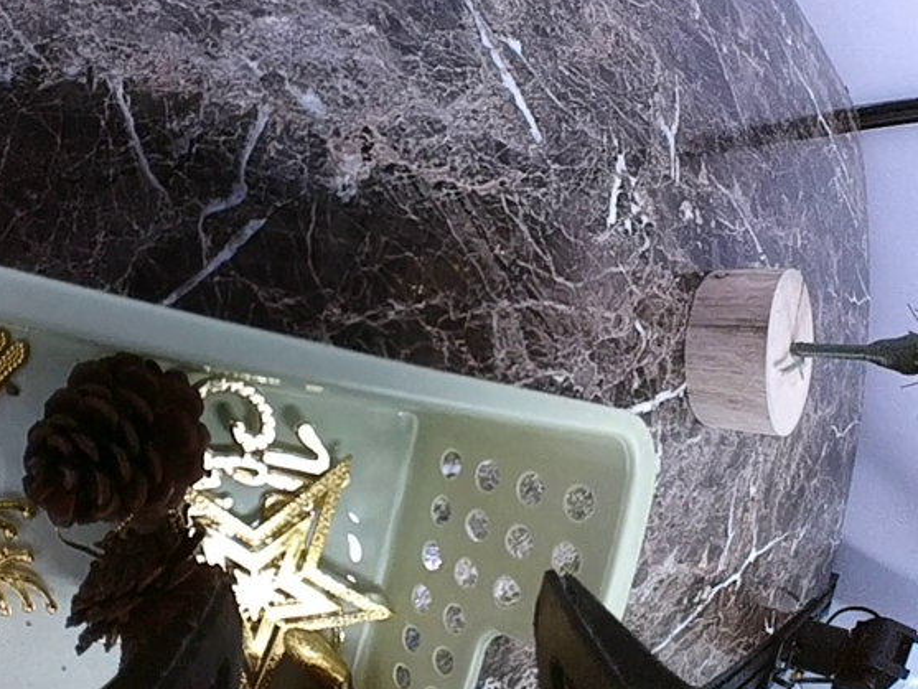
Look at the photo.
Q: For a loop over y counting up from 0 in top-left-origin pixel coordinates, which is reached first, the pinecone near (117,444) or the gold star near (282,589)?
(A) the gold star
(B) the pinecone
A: B
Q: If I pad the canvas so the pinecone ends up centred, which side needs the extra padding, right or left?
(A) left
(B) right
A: A
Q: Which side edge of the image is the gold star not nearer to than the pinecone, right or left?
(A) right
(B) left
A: B
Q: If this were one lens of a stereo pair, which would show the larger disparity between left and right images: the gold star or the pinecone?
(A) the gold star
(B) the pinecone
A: B
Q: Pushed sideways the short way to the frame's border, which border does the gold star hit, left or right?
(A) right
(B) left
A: B
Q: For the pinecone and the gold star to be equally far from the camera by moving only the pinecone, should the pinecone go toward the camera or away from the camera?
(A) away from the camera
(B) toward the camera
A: A
